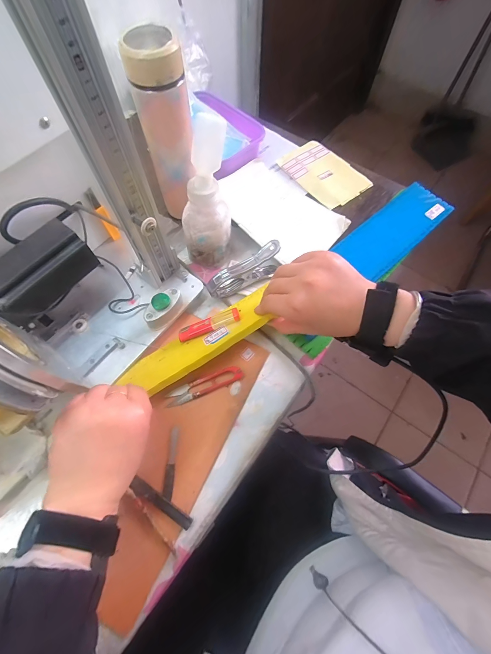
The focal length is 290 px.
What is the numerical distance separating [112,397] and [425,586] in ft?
0.96

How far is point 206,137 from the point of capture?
1.059 feet

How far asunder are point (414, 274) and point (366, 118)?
0.94 meters

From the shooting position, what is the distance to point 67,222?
1.227 feet

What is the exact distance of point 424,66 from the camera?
51.81 inches

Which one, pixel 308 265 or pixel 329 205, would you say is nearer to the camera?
pixel 308 265

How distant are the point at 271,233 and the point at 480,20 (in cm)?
150.2

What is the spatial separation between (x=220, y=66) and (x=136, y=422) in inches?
35.40

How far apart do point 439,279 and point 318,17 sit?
3.610 ft

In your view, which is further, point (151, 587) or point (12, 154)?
point (151, 587)

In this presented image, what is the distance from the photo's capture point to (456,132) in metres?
1.34

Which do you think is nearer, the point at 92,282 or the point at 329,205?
the point at 92,282

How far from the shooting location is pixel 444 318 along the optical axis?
26.5 cm

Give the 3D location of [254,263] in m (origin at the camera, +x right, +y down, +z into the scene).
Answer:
(0.012, -0.088, 0.405)

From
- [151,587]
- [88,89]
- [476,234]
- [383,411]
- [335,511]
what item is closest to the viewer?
[88,89]

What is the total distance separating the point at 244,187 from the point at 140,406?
39.5 centimetres

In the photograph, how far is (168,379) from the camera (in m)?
0.35

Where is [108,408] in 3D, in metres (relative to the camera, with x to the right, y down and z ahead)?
(-0.125, 0.074, 0.266)

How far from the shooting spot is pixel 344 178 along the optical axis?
0.53 m

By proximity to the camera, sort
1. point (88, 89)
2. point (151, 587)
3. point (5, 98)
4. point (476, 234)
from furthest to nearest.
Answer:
point (476, 234) → point (151, 587) → point (5, 98) → point (88, 89)

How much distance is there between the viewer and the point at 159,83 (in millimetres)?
311

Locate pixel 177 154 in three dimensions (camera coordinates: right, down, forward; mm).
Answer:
(-89, -226, 382)

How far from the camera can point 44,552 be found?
8.13 inches
